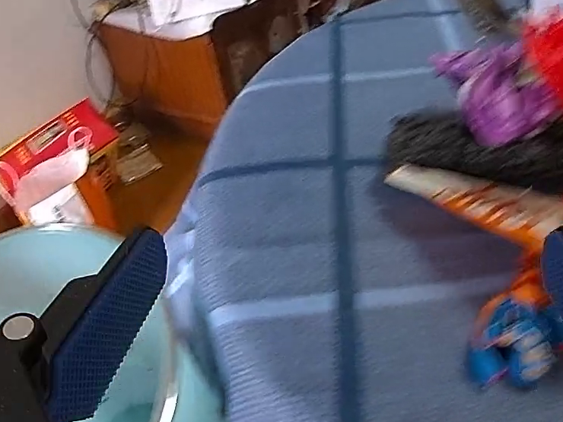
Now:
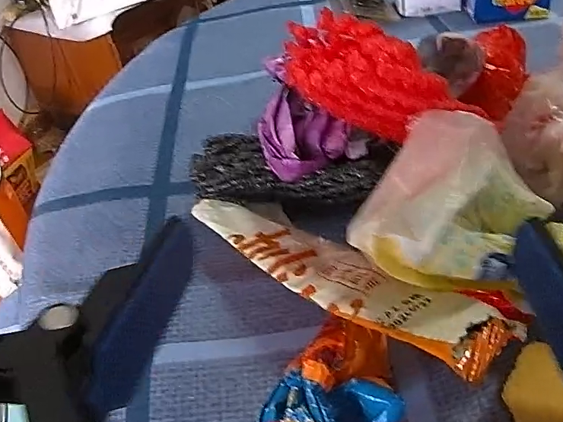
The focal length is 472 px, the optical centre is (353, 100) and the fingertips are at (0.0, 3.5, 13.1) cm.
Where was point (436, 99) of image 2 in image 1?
out of view
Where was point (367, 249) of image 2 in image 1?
out of view
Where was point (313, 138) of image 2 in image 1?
[528, 108]
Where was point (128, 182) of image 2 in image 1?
[307, 155]
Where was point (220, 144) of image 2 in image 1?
[410, 120]
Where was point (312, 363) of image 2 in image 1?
[521, 290]
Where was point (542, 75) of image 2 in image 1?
out of view
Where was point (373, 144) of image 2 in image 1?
[560, 119]
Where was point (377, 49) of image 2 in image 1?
out of view
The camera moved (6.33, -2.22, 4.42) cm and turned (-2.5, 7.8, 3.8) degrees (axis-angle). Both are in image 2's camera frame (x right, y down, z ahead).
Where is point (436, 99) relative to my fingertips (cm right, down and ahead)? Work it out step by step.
In image 1: out of view, so can't triangulate
Depth ≈ 14.3 cm
Right of the camera = (x - centre x) · depth / focal length = (436 - 353) · 14.3 / 472 = 2.5 cm
Down from the camera = (y - centre y) · depth / focal length = (99 - 100) · 14.3 / 472 = 0.0 cm
Offset = (right, down, depth) - fingertips = (2.5, 0.0, 14.3) - (0.0, 3.5, 13.1) = (2.5, -3.5, 1.2) cm
Between the fingers? no
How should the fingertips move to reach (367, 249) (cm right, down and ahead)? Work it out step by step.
In image 1: out of view, so can't triangulate
Depth ≈ 11.9 cm
Right of the camera ≈ 0.4 cm
Down from the camera ≈ 3.9 cm
Offset = (right, down, depth) - fingertips = (0.4, 3.9, 11.9) - (0.0, 3.5, 13.1) = (0.4, 0.4, -1.2) cm
Between the fingers? yes
